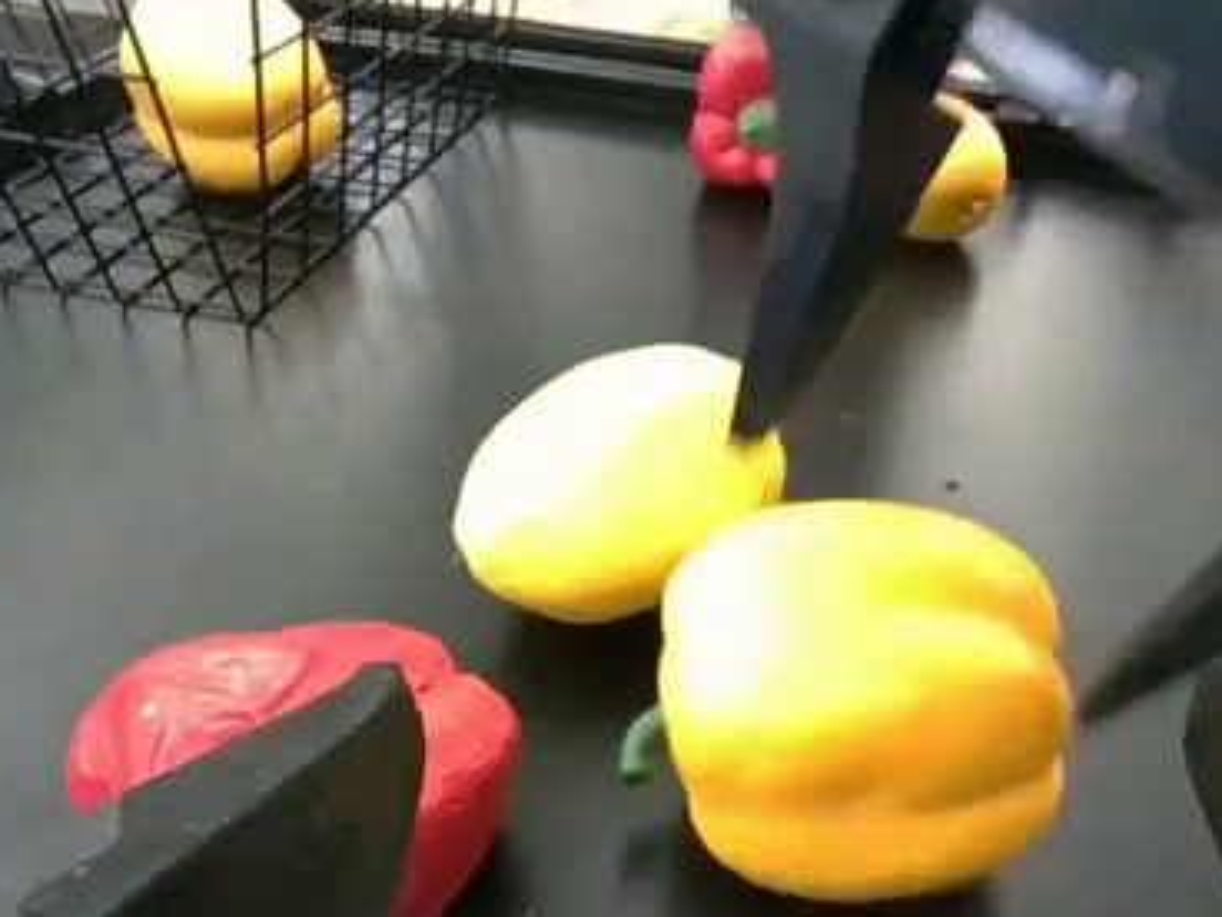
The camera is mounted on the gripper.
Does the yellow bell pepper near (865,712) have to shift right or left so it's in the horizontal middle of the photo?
left
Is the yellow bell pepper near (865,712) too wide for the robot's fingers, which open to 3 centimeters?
yes
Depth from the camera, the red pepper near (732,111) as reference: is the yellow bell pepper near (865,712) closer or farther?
closer
